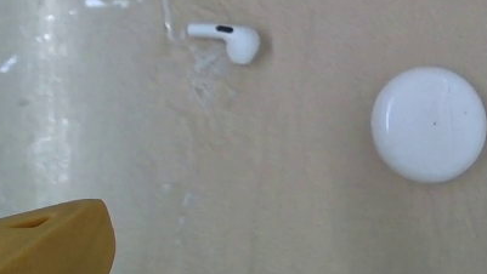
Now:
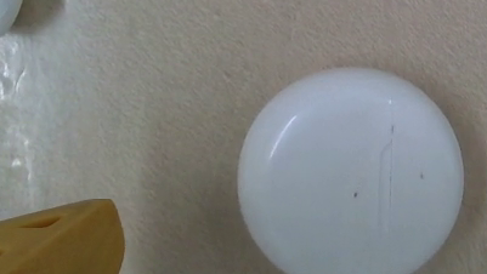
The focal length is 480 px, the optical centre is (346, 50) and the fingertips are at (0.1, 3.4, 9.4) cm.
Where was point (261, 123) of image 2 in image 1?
[380, 98]
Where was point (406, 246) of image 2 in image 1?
[461, 149]
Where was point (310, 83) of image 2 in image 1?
[402, 75]
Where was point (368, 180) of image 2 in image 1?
[439, 116]
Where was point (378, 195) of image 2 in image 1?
[445, 123]
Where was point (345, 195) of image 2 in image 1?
[429, 124]
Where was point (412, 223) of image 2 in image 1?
[463, 137]
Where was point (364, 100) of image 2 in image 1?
[432, 78]
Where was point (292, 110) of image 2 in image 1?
[397, 86]
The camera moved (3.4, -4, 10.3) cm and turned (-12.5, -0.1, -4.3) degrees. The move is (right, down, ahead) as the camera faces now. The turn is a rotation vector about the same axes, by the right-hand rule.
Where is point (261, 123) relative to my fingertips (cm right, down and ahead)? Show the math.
Same point in image 1: (380, 98)
Lens distortion: small
With the camera's turn undone = (380, 98) rotated by (12.5, 0.1, 4.3) degrees = (381, -5)
Parallax in y = -5 − 123 = -128 px
Pixels from centre = -5 − 50 = -55 px
Depth = (focal length × move down − pixels from centre × move ahead) ÷ parallax = (480 × (-4) − (-55) × 10.3) ÷ (-128) = (-1920 − (-566.5)) ÷ (-128) = -1353.5 ÷ (-128) = 10.6 cm
Right of the camera = (x − centre x) × depth ÷ focal length = (261 − 346) × 10.6 ÷ 480 = -1.9 cm
Down from the camera = (y − centre y) × depth ÷ focal length = (123 − 50) × 10.6 ÷ 480 = 1.6 cm
Offset = (right, down, depth) − fingertips = (-1.9, 1.6, 10.6) − (0.1, 3.4, 9.4) = (-2.0, -1.8, 1.2) cm
Is that point where the fingertips would close? no
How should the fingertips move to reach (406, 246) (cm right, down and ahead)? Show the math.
Same point in image 1: (461, 149)
Lens distortion: small
With the camera's turn undone = (461, 149) rotated by (12.5, 0.1, 4.3) degrees = (456, 51)
Parallax in y = 51 − 246 = -195 px
Pixels from centre = 51 − 50 = 1 px
Depth = (focal length × move down − pixels from centre × move ahead) ÷ parallax = (480 × (-4) − 1 × 10.3) ÷ (-195) = (-1920 − 10.3) ÷ (-195) = -1930.3 ÷ (-195) = 9.9 cm
Right of the camera = (x − centre x) × depth ÷ focal length = (406 − 346) × 9.9 ÷ 480 = 1.2 cm
Down from the camera = (y − centre y) × depth ÷ focal length = (246 − 50) × 9.9 ÷ 480 = 4.0 cm
Offset = (right, down, depth) − fingertips = (1.2, 4.0, 9.9) − (0.1, 3.4, 9.4) = (1.1, 0.6, 0.5) cm
Is that point where the fingertips would close? yes
